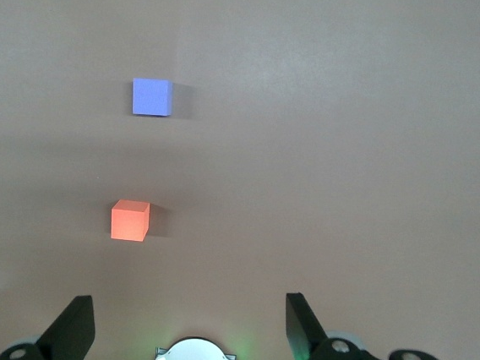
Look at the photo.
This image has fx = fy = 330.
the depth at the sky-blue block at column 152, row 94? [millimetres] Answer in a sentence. The sky-blue block at column 152, row 94 sits 562 millimetres from the camera.
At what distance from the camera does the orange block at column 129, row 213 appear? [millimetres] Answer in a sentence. The z-distance from the camera to the orange block at column 129, row 213 is 615 millimetres.
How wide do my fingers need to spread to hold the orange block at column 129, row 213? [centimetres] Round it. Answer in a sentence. Side to side, the width of the orange block at column 129, row 213 is about 7 centimetres.
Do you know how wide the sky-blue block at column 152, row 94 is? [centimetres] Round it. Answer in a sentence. Side to side, the width of the sky-blue block at column 152, row 94 is about 7 centimetres.
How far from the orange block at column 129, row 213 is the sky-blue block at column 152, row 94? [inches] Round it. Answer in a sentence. The distance separating the sky-blue block at column 152, row 94 and the orange block at column 129, row 213 is roughly 9 inches.
